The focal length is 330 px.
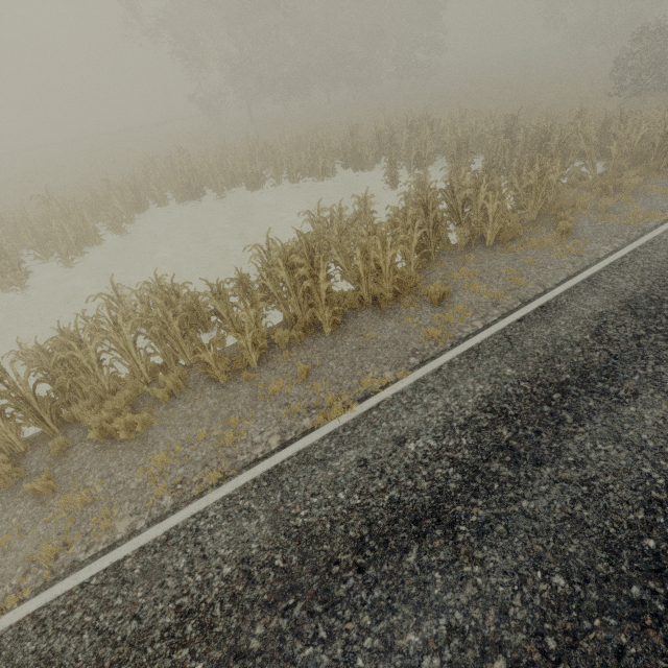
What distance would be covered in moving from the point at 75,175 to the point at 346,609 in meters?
31.6

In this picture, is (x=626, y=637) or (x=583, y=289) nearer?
(x=626, y=637)

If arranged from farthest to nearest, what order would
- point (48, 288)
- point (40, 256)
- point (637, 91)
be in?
1. point (637, 91)
2. point (40, 256)
3. point (48, 288)

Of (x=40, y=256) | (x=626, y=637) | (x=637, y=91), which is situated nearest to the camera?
(x=626, y=637)

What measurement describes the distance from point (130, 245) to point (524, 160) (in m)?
16.1

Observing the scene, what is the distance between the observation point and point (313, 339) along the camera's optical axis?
7.31 metres

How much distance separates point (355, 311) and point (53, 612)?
21.9 ft

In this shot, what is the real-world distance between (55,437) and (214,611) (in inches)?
184

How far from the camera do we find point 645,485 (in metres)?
4.03

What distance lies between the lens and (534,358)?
583cm

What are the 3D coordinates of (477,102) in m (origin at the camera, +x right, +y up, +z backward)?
(10.29, 16.57, -23.94)

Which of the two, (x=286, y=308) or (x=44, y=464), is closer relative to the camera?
(x=44, y=464)

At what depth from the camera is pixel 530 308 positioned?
6.94m

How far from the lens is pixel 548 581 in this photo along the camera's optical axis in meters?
3.46

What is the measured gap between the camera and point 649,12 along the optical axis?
32.2 metres

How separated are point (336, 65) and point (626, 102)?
22121mm

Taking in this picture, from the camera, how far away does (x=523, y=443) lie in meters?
4.66

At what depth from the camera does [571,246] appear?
8.84 m

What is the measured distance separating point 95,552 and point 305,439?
3128mm

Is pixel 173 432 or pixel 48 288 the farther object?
pixel 48 288

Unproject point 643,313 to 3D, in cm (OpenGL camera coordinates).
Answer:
(583, 38, -629)
